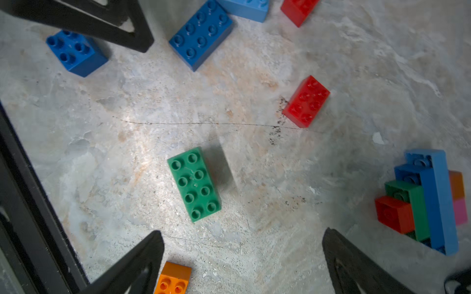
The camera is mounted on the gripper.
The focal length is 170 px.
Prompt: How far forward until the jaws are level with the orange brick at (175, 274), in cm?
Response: 4.4 cm

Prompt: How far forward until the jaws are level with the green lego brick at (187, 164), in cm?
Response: 7.1 cm

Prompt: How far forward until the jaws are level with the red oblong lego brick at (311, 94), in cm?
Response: 13.3 cm

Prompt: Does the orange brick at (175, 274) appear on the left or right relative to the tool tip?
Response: Left

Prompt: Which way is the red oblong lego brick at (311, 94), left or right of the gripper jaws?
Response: Right

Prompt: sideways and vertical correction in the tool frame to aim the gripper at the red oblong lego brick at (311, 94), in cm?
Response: 8.2 cm right, 5.2 cm up

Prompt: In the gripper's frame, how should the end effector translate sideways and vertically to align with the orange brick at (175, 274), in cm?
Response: 7.2 cm left, 11.7 cm down

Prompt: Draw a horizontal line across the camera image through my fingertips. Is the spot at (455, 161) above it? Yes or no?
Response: Yes

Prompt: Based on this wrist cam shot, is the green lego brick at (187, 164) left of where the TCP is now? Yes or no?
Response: Yes

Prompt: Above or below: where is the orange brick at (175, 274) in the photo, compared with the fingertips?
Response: Below

